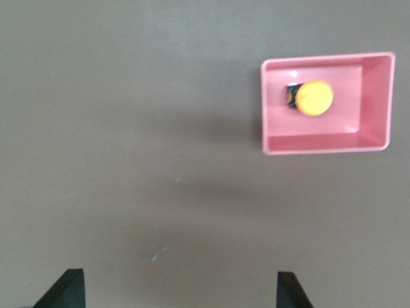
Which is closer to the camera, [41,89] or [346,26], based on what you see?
[346,26]

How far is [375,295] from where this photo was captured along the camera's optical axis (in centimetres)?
49.6

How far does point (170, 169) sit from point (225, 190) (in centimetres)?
8.6

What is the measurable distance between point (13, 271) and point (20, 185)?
155 mm

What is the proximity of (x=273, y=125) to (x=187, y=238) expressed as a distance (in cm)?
21.2

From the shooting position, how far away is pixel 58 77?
0.459 m

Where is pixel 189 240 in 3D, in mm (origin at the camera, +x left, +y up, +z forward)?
(24, -132, 499)

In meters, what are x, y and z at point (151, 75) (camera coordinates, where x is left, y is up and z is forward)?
(0.072, 0.106, 0.449)

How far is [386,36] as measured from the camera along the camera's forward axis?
0.416 metres

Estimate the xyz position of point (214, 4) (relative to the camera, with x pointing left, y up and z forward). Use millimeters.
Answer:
(-13, 192, 424)

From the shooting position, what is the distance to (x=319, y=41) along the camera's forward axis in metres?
0.424

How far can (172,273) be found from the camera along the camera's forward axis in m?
0.514

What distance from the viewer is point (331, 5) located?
413 millimetres

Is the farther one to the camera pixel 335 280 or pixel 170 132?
pixel 335 280

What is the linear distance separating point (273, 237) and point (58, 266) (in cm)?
34.9

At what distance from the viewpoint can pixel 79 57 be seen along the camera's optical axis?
45.1cm

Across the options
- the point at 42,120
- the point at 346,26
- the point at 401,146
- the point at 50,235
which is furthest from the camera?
the point at 50,235

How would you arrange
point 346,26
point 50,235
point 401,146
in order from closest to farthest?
point 346,26, point 401,146, point 50,235

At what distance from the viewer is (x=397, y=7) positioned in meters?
0.408

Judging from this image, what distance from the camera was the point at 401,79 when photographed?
0.426 m

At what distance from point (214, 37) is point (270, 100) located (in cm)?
11.1

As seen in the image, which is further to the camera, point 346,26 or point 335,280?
point 335,280

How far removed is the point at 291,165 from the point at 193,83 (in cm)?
17.8
